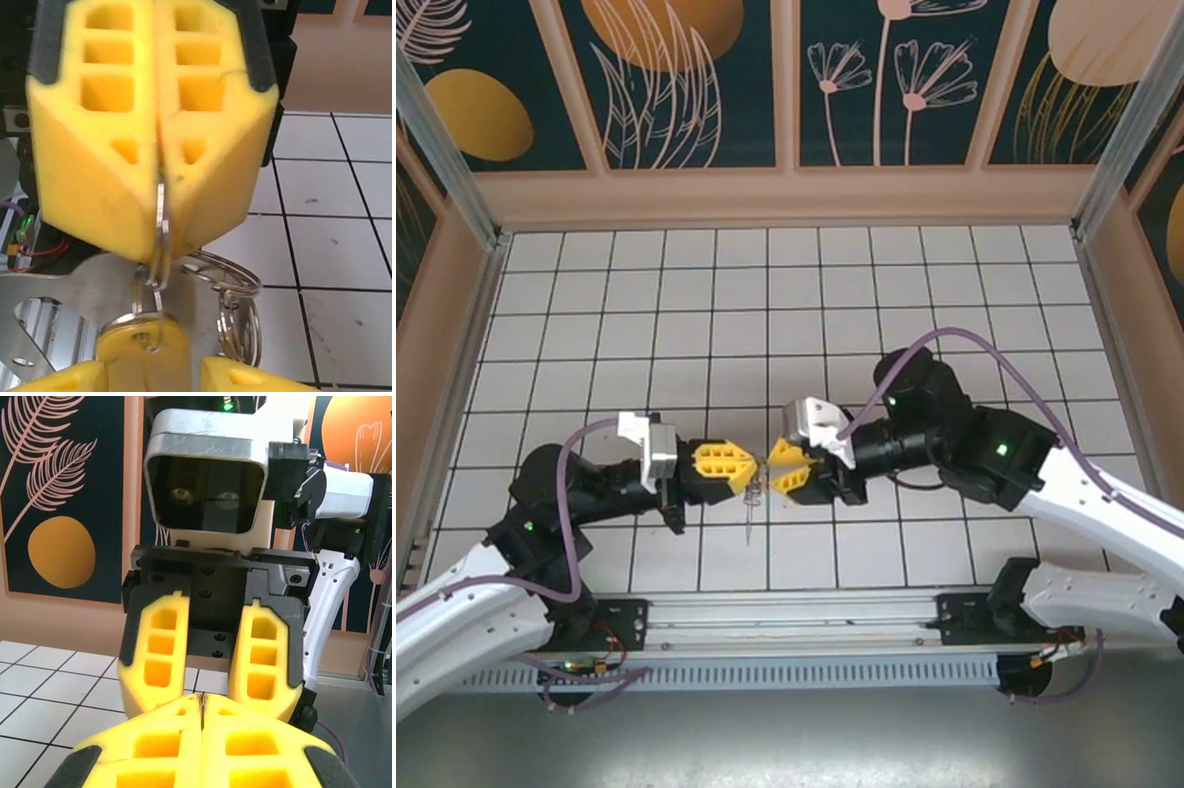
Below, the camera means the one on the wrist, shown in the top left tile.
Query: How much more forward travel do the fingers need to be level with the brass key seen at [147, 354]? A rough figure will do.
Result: about 1 centimeter
